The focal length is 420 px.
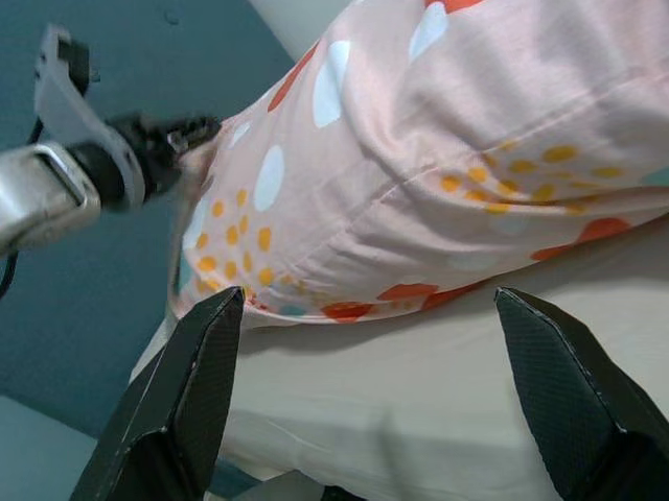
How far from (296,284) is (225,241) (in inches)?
2.93

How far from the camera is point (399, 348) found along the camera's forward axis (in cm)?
27.0

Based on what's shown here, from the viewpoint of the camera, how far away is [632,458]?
6.5 centimetres

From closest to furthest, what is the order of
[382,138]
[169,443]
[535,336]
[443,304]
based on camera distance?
[169,443] < [535,336] < [382,138] < [443,304]

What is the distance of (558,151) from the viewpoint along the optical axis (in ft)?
0.425

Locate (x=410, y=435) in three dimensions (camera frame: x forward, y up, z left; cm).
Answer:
(24.2, -11.1, -4.4)

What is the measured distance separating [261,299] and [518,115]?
0.182 m

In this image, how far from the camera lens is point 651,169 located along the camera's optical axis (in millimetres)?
125

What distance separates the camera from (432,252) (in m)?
0.181

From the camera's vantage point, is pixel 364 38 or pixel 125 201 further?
pixel 125 201

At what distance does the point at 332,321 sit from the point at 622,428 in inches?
8.08

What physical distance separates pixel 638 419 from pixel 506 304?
1.69 inches

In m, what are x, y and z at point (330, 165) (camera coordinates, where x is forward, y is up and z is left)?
(0.199, 0.038, 0.002)

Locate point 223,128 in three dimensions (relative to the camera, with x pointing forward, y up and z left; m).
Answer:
(0.344, 0.097, 0.092)

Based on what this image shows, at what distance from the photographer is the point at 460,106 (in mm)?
147

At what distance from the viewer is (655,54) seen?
0.106 m

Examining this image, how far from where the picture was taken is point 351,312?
0.252 metres

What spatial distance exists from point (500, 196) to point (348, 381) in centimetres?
19.0

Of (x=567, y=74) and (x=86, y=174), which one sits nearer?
(x=567, y=74)

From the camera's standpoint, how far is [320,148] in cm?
20.6

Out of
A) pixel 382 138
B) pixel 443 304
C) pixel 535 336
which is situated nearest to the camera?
pixel 535 336

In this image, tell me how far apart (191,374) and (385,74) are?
0.488 ft
